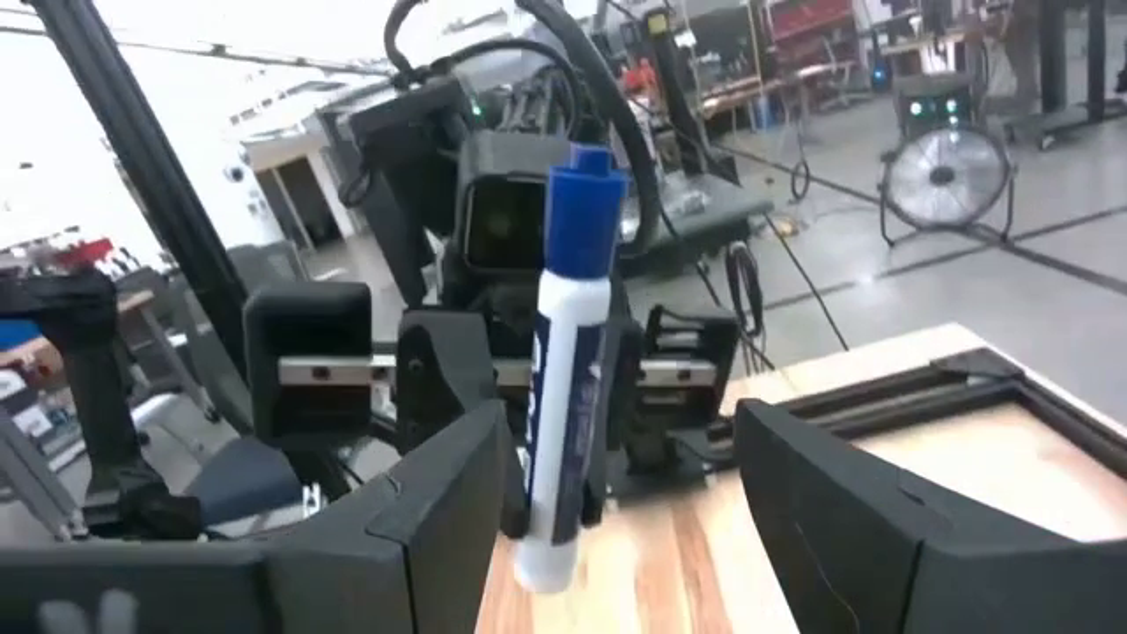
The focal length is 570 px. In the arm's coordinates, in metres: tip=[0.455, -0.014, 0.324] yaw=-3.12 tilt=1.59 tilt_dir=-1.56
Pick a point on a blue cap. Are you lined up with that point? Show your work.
Blue cap: at (585, 185)
Spot straight below the gripper: below the image
Offset right in the image ≈ 0.005 m
Offset up in the image ≈ 0.025 m
Image right, in the arm's axes = (cos(yaw), sin(yaw)) = (cos(-3.12), sin(-3.12)) = (-1.000, -0.022)
Image up, in the arm's axes = (-sin(yaw), cos(yaw)) = (0.022, -1.000)
Move = offset right * image right + offset up * image up = 0.005 * (-1.000, -0.022) + 0.025 * (0.022, -1.000) = (-0.004, -0.025) m
New position = tip + move = (0.455, -0.014) + (-0.004, -0.025) = (0.451, -0.039) m
Length of the move = sqrt((-0.004)^2 + (-0.025)^2) = 0.025 m
Lined up (within 0.02 m)? 0.025 >= 0.02, so no
